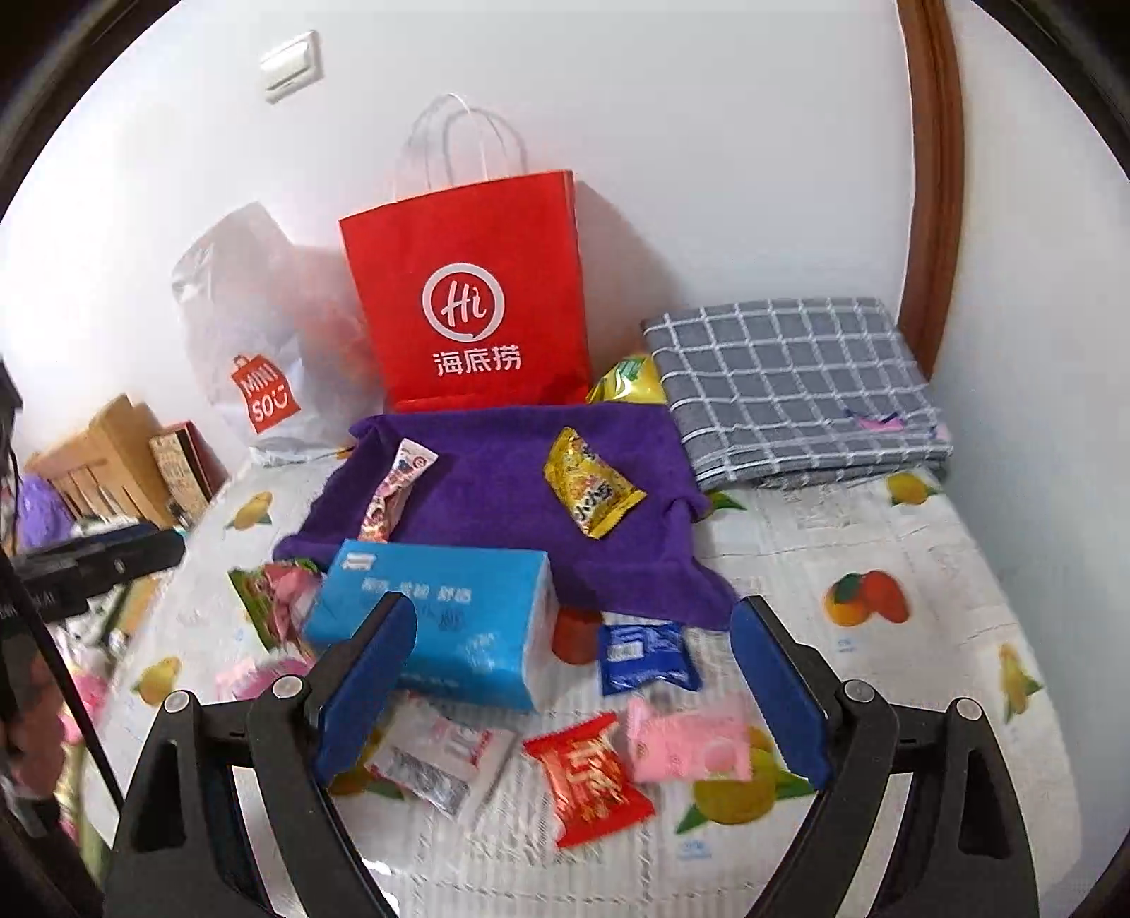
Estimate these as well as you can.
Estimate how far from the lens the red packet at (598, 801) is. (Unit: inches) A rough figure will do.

7in

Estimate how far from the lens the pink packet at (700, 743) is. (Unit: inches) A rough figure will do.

8in

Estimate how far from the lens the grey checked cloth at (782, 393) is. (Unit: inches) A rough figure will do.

16in

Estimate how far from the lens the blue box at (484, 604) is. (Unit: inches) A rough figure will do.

10in

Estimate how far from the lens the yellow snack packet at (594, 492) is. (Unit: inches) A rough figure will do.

14in

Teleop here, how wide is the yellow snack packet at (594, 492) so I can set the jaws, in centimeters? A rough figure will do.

5cm

